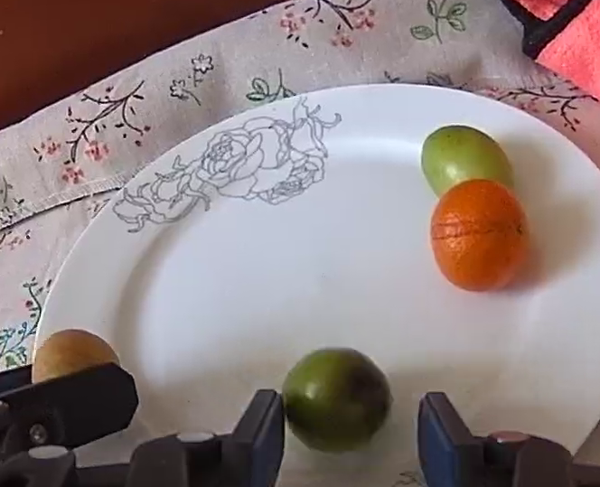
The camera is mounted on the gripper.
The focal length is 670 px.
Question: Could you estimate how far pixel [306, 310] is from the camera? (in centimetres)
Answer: It's about 22.0 cm away.

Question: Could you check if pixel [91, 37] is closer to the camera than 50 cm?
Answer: yes

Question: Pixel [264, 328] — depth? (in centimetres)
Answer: Maybe 22.0 cm.

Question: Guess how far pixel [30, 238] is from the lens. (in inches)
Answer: Estimated at 12.1 in.

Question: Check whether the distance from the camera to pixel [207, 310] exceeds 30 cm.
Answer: no

